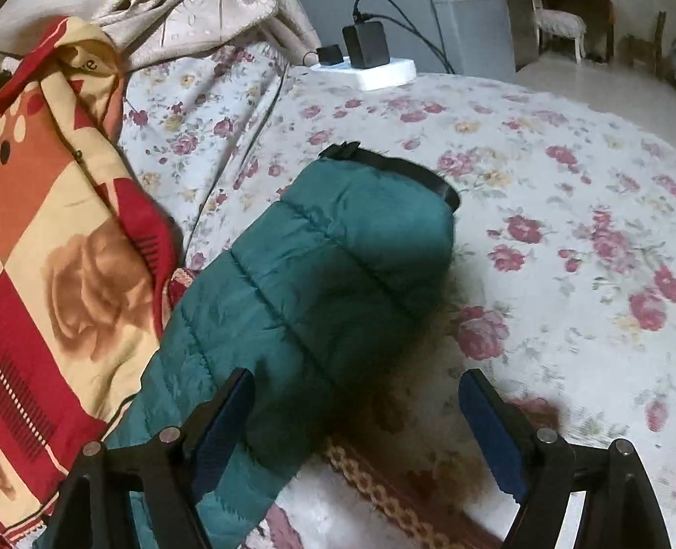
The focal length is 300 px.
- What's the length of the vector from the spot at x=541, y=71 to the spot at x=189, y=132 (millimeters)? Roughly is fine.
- 1816 millimetres
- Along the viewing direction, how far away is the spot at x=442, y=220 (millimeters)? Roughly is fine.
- 144 millimetres
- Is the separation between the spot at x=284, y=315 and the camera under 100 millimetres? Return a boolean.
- false
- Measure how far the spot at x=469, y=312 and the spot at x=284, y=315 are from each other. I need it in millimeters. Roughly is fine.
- 95 millimetres
